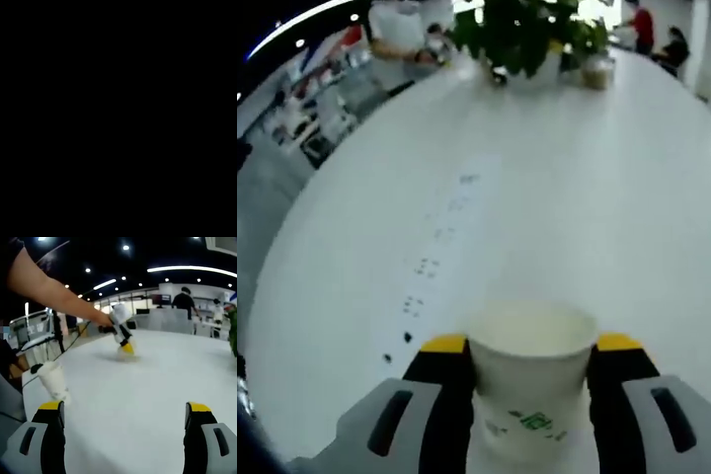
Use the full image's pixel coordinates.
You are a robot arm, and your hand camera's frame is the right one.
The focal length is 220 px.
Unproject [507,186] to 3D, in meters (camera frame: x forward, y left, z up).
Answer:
(0.257, -0.040, 0.063)

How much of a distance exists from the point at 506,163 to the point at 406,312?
8.73 inches

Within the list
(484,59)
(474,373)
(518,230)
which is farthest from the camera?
(484,59)

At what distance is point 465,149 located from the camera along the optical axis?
32.8 centimetres

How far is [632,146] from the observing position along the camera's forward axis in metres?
0.247

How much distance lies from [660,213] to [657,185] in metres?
0.052

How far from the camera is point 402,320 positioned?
7.82 inches

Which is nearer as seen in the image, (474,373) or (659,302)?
(474,373)

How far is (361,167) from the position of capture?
1.357 ft

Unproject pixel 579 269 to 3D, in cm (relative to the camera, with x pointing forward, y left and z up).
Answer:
(17.7, -9.5, -3.0)

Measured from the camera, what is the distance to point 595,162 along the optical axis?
0.799ft

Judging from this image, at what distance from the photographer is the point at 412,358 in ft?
0.576

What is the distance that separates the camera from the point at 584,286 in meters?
0.168

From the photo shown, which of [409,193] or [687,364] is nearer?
[687,364]

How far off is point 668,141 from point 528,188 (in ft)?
0.972

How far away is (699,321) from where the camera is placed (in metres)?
0.105

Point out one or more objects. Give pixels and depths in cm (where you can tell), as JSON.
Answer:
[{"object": "white table", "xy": [634, 215], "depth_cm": 18.8}, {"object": "white paper cup", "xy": [530, 392], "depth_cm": 7.1}, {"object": "potted green plant", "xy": [528, 38]}]

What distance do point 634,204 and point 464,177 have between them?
8.63 inches
